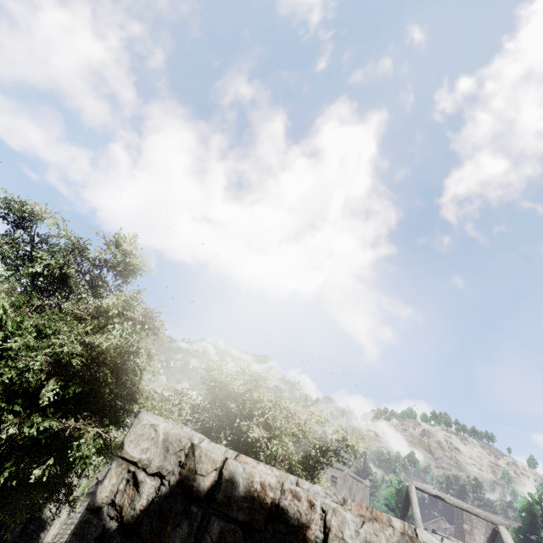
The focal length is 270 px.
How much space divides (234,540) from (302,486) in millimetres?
677

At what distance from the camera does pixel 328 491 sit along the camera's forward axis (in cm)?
238

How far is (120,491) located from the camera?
2.62 metres

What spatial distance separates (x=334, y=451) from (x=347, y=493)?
24.0 meters

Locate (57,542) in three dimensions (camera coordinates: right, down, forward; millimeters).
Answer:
(-11750, 14867, 14891)

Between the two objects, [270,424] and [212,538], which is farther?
[270,424]

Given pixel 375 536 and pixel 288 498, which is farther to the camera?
pixel 288 498

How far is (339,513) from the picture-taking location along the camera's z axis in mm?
2230

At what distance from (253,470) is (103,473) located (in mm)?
19770

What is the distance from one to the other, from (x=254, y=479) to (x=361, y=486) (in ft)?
114

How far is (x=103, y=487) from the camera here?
2670 millimetres

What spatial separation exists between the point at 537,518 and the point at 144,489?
31.6 meters

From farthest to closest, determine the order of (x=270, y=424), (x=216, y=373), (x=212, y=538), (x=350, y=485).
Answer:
(x=350, y=485)
(x=216, y=373)
(x=270, y=424)
(x=212, y=538)

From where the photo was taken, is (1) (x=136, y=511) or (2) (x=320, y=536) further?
(1) (x=136, y=511)

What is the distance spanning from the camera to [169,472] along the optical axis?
2.66 m

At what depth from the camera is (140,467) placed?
2713 mm

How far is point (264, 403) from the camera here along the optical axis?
35.3 feet

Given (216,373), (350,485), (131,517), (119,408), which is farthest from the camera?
(350,485)

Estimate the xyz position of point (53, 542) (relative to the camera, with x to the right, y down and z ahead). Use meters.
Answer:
(-11.81, 14.65, 14.67)

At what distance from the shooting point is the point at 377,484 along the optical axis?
60.9 m

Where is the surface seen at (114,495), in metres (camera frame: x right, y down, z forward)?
(-1.51, 2.15, 2.61)

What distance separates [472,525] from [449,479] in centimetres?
4032

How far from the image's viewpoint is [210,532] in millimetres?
2299
